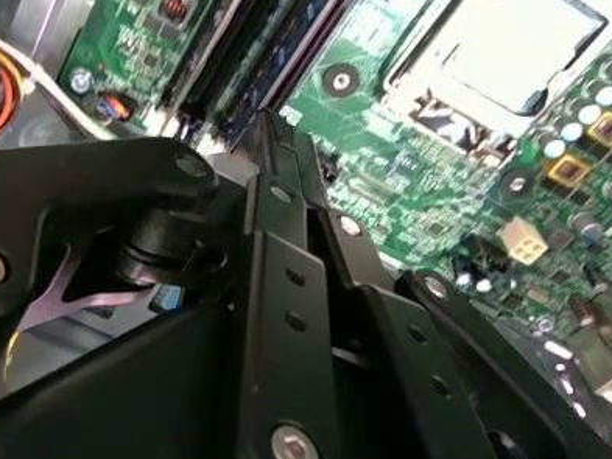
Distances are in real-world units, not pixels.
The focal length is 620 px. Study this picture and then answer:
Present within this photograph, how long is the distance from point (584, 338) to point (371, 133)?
0.13 metres

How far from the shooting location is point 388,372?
91 mm

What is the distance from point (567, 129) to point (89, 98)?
6.18 inches

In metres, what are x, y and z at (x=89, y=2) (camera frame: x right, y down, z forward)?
(-0.070, -0.073, 0.188)

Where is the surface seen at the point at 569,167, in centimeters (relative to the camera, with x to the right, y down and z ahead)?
(8.8, -2.1, 21.9)

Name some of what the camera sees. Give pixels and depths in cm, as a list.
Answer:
- green motherboard (604, 10): 18.9 cm

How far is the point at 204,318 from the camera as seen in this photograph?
0.289 ft

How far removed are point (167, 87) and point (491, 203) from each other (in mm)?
124

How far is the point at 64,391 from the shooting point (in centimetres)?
6.6

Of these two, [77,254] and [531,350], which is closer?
[77,254]

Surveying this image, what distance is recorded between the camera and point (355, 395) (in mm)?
92

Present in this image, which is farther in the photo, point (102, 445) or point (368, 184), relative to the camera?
point (368, 184)

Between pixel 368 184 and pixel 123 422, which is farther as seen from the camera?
pixel 368 184

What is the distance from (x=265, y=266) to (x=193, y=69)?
0.10 meters

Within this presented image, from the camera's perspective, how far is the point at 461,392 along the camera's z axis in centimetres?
9.2

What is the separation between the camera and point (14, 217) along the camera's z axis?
80mm

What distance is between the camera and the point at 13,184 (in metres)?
0.09

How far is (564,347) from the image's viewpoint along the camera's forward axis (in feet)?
0.91
